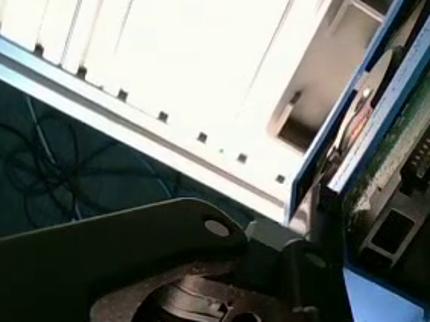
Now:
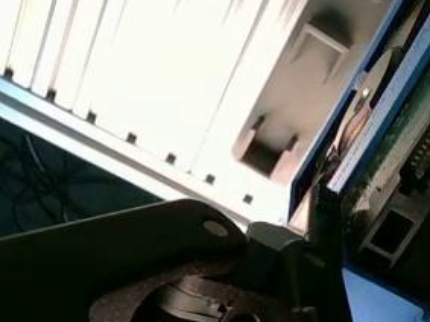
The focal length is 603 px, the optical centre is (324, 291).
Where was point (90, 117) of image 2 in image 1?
[121, 95]
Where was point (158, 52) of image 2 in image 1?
[193, 27]
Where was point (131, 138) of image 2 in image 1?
[162, 117]
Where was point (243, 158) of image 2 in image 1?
[279, 135]
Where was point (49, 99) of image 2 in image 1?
[79, 76]
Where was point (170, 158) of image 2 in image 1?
[202, 137]
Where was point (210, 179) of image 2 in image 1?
[242, 159]
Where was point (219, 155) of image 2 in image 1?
[253, 133]
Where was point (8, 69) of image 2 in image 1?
[38, 45]
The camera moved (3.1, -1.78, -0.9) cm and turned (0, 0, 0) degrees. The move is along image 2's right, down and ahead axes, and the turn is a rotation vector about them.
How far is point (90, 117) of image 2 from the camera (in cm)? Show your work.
In image 1: (121, 95)
Lens distortion: small
Corrected for the turn = (121, 95) rotated by (0, 0, 0) degrees = (121, 95)
Shift in x = 121 - 90 = 31 px
Pixels from centre = 121 - 324 = -203 px
Depth = (focal length * move right - pixels from centre * move ahead) / shift = (603 * 3.1 - (-203) * (-0.9)) / 31 = (1869.3 - 182.7) / 31 = 1686.6 / 31 = 54.4 cm
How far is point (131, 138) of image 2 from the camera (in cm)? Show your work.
In image 1: (162, 117)
Lens distortion: small
Corrected for the turn = (162, 117) rotated by (0, 0, 0) degrees = (162, 117)
Shift in x = 162 - 131 = 31 px
Pixels from centre = 162 - 324 = -162 px
Depth = (focal length * move right - pixels from centre * move ahead) / shift = (603 * 3.1 - (-162) * (-0.9)) / 31 = (1869.3 - 145.8) / 31 = 1723.5 / 31 = 55.6 cm
